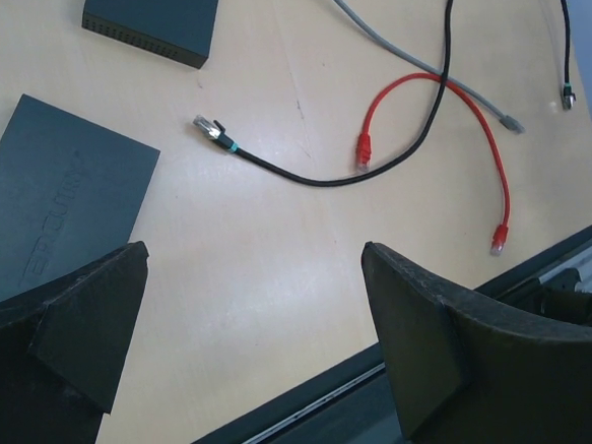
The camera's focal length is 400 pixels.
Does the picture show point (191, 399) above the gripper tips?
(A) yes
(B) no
B
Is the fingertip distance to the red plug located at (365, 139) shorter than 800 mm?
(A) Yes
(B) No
A
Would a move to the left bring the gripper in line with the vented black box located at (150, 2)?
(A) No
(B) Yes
B
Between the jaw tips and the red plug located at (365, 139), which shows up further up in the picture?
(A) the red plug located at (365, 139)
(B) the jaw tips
A
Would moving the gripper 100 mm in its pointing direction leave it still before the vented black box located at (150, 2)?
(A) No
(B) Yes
B
